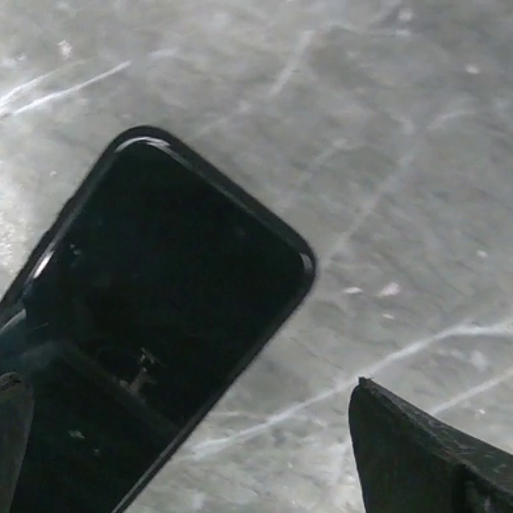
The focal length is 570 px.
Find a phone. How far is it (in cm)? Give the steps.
Location: (165, 279)
Edge pixels: (15, 281), (195, 424)
Apparent span = sqrt((195 - 15)^2 + (424 - 281)^2) = 230 px
Physical span: about 7.5 cm
Depth = focal length * physical span / apparent span = 570 * 7.5 / 230 = 18.6 cm
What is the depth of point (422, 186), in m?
0.181
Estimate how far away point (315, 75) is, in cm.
16.5
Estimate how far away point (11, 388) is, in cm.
13.5
